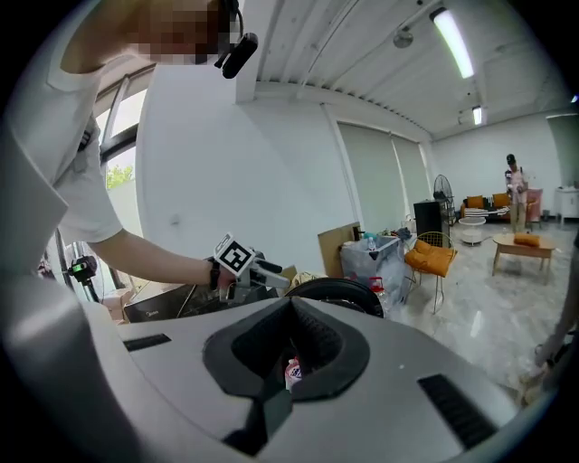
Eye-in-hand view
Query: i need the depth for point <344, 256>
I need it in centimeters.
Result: 146.6 centimeters
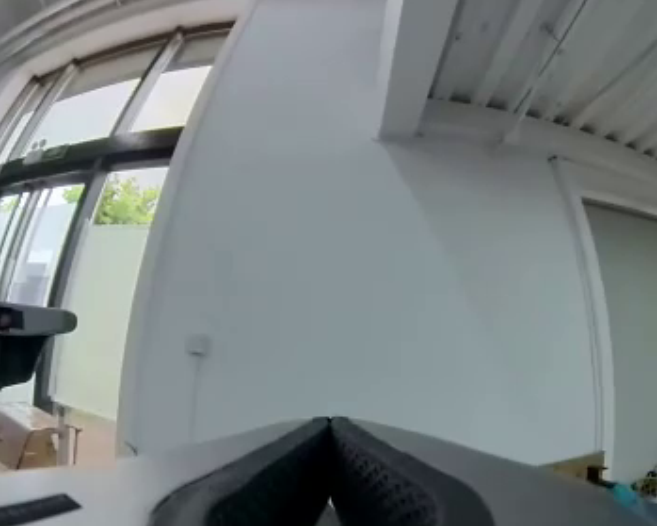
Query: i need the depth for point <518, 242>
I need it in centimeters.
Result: 130.0 centimeters
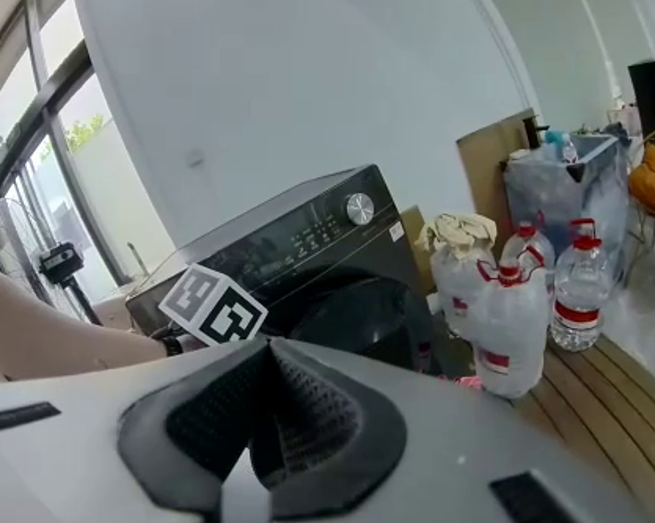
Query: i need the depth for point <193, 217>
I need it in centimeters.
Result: 120.6 centimeters
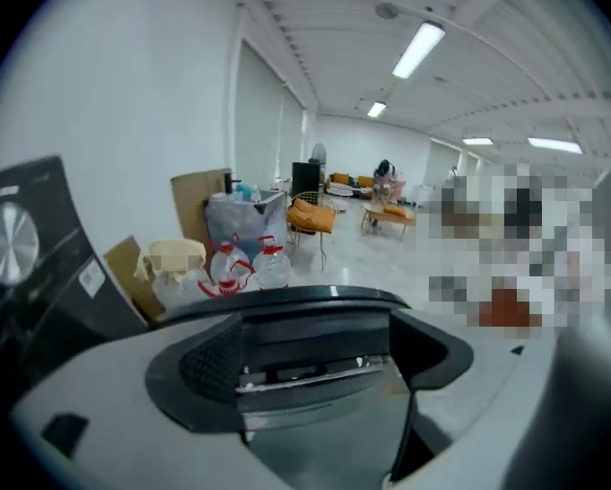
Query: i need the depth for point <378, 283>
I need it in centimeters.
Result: 159.2 centimeters
